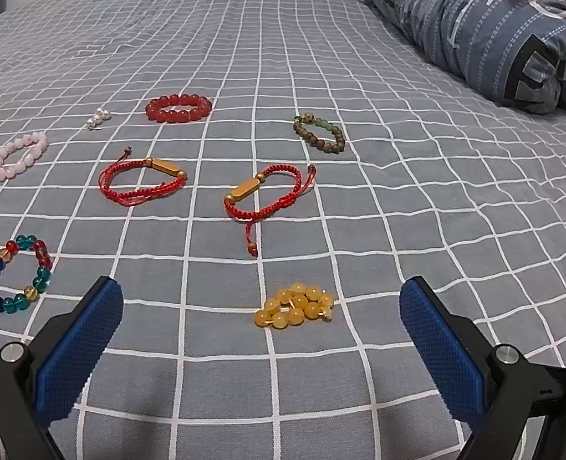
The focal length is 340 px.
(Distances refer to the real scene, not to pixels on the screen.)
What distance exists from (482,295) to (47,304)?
290mm

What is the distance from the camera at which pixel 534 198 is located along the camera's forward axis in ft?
0.93

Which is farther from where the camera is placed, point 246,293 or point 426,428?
point 246,293

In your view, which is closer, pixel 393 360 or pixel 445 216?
pixel 393 360

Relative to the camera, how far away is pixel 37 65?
1.676ft

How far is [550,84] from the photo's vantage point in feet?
1.24

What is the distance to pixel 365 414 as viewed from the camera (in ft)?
0.50

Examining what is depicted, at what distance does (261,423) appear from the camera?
147mm

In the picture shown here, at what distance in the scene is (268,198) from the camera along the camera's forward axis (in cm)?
26.9

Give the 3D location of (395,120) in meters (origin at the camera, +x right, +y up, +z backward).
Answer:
(0.133, 0.125, -0.369)

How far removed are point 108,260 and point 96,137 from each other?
0.17m

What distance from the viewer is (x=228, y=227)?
9.59 inches

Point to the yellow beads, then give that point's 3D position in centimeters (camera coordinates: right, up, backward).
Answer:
(295,306), at (0.7, -4.6, -20.1)

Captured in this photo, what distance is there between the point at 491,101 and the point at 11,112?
0.77 metres

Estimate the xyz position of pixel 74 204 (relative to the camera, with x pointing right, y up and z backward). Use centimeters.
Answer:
(-17.0, 1.6, -24.1)

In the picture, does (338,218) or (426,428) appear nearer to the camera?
(426,428)

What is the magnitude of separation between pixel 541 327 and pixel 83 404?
11.27 inches

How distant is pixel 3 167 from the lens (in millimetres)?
264
